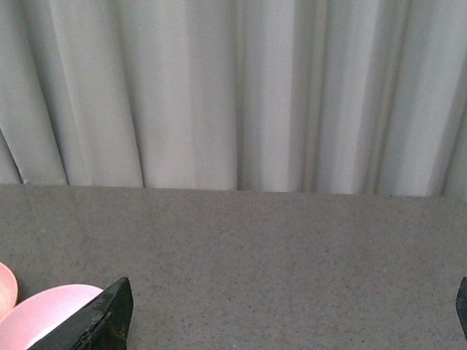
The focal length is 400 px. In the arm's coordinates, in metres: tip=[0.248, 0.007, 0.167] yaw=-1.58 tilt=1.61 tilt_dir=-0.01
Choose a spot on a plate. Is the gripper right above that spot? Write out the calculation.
Plate: pixel (40, 313)
Going straight down, the gripper lands: below the picture
Offset right in the picture ≈ -0.247 m
Offset up in the picture ≈ 0.243 m
Picture right, in the arm's axes = (cos(yaw), sin(yaw)) = (cos(-1.58), sin(-1.58)) = (-0.009, -1.000)
Picture up, in the arm's axes = (-sin(yaw), cos(yaw)) = (1.000, -0.009)
Move = offset right × picture right + offset up × picture up = -0.247 × (-0.009, -1.000) + 0.243 × (1.000, -0.009) = (0.245, 0.245) m
New position = tip + move = (0.248, 0.007) + (0.245, 0.245) = (0.493, 0.252) m
Distance to move = √(0.245² + 0.245²) = 0.346 m
Lined up (within 0.02 m)? 0.346 ≥ 0.02, so no
